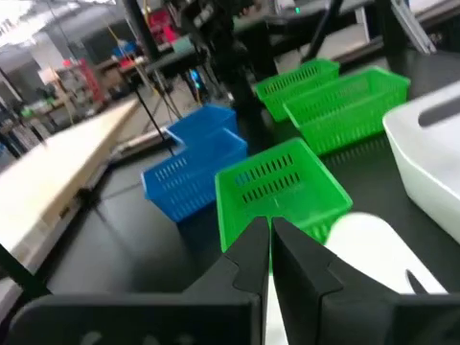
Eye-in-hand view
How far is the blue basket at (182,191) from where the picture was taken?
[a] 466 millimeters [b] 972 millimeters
a
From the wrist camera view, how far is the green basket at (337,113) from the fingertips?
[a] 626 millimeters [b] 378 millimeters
b
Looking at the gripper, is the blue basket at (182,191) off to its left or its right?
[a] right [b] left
b
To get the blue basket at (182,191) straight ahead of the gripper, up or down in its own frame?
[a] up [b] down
b
